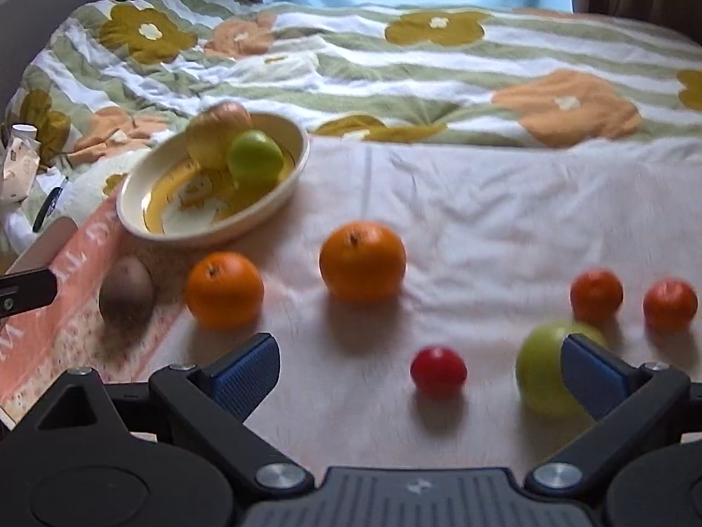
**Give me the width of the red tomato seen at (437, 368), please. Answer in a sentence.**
A grasp on the red tomato seen at (437, 368) requires a jaw opening of about 3.3 centimetres.

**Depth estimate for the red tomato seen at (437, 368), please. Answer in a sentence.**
Seen from the camera, the red tomato seen at (437, 368) lies at a depth of 26.5 centimetres.

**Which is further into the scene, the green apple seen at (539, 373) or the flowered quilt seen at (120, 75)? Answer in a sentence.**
Depth comparison of the green apple seen at (539, 373) and the flowered quilt: the farther is the flowered quilt.

